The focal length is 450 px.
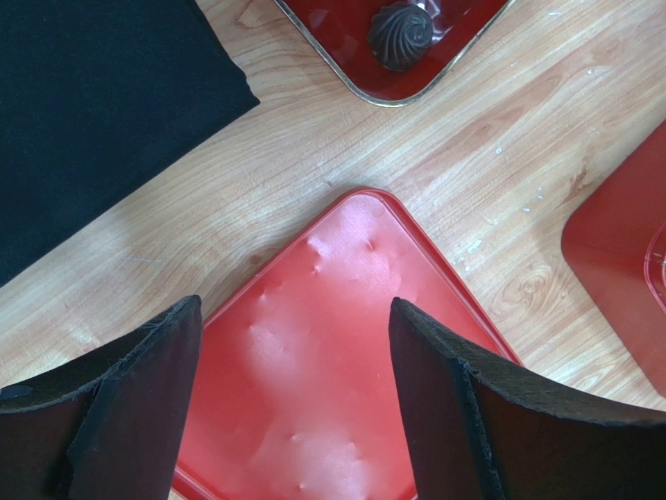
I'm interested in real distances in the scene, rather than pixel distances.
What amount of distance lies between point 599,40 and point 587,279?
0.444ft

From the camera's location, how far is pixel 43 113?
17.4 cm

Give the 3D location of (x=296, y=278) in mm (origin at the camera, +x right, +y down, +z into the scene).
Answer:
(-19, 15, 232)

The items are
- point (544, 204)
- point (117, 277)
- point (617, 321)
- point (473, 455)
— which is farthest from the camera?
point (617, 321)

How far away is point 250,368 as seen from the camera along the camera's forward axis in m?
0.235

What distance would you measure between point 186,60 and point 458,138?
0.143 meters

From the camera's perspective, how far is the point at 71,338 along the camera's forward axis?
0.668 feet

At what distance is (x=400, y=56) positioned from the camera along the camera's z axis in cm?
21.1

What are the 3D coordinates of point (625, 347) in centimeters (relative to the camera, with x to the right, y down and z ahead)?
(19.8, 6.6, 32.0)

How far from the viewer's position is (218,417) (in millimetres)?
236

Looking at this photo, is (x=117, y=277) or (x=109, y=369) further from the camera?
(x=117, y=277)

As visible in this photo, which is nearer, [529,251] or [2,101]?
[2,101]

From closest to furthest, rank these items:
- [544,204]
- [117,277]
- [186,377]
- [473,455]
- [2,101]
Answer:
[473,455] < [186,377] < [2,101] < [117,277] < [544,204]

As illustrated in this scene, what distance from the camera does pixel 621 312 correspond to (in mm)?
283

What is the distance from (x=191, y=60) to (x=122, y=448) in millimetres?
157

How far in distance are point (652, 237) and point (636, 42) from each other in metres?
0.117

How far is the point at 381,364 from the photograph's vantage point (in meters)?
0.260

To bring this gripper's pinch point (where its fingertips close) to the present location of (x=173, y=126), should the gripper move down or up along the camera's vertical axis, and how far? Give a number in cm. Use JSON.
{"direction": "up", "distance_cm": 7.3}

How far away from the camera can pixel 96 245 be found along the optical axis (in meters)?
0.199

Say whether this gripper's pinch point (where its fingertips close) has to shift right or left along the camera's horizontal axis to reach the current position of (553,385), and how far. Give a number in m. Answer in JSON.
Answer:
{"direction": "right", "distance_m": 0.052}

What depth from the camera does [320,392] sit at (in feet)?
0.827

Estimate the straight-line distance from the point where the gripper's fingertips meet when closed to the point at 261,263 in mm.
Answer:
82

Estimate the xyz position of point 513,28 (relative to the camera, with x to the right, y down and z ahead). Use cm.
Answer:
(9.3, -11.5, 24.2)

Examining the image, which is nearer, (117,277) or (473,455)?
(473,455)

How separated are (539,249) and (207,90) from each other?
20.9 centimetres

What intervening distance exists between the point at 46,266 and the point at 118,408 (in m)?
0.151

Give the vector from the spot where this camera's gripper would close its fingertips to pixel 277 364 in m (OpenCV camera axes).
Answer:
(-0.017, 0.041, 0.091)
